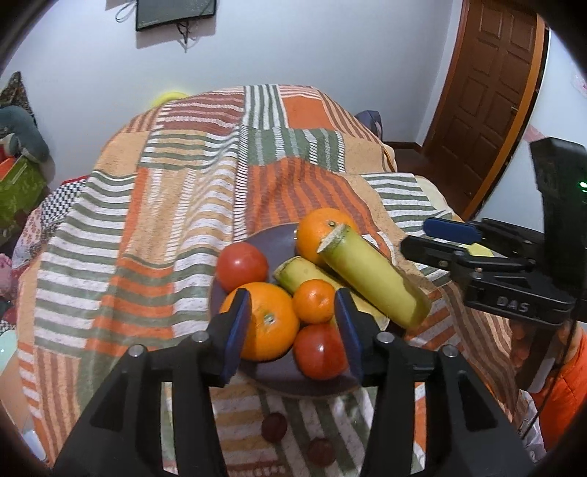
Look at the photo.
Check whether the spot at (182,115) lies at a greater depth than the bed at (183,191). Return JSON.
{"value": true}
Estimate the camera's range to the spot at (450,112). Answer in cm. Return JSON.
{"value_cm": 140.4}
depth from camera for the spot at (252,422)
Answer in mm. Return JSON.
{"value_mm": 131}
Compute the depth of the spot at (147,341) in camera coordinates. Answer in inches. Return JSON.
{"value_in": 6.6}
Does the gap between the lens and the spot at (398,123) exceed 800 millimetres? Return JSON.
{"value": true}
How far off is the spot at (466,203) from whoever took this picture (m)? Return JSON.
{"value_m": 1.496}
